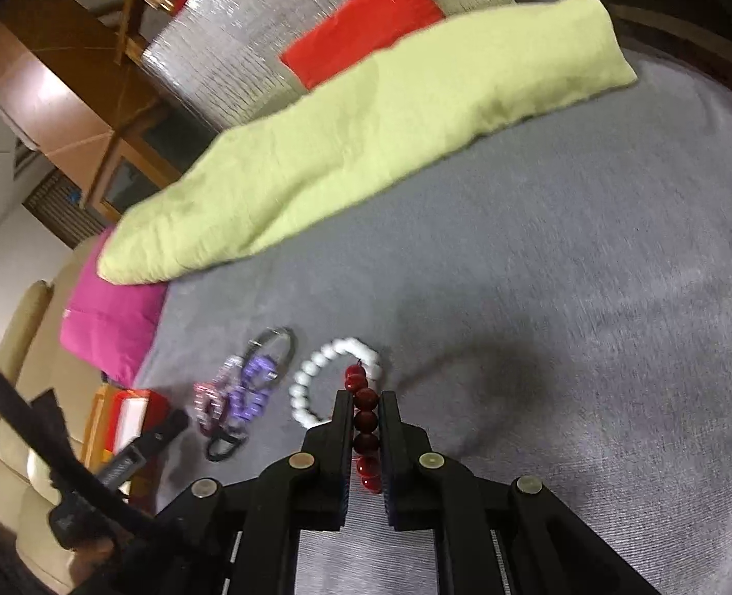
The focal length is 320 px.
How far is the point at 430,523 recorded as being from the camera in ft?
0.198

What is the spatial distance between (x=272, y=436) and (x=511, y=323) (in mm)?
172

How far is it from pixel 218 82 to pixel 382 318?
0.961m

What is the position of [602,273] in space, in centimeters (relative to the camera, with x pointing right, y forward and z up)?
(12.6, 13.4, 1.5)

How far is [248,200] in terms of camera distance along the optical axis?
13.94 inches

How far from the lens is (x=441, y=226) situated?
0.740ft

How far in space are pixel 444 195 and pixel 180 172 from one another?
0.910m

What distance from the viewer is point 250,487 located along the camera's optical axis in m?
0.065

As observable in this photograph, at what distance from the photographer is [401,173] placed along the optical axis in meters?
0.293

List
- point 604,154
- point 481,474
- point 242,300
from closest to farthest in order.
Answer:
point 481,474 → point 604,154 → point 242,300

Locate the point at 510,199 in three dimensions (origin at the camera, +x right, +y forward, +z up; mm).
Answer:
(102, 201, 70)

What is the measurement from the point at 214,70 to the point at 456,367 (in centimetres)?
102.2

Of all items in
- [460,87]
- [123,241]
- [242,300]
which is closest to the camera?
[460,87]

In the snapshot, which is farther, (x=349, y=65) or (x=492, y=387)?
(x=349, y=65)

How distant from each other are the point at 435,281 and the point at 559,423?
0.115 m

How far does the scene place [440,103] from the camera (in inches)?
9.94

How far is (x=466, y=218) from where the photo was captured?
0.216m

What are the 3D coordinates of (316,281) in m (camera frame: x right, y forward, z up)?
(-0.044, 0.279, 0.014)

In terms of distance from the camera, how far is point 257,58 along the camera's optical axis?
67.1 cm

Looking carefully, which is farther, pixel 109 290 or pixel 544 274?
pixel 109 290

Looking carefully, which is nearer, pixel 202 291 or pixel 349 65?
pixel 202 291

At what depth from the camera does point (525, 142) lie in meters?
0.226

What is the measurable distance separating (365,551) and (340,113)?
1.282 ft
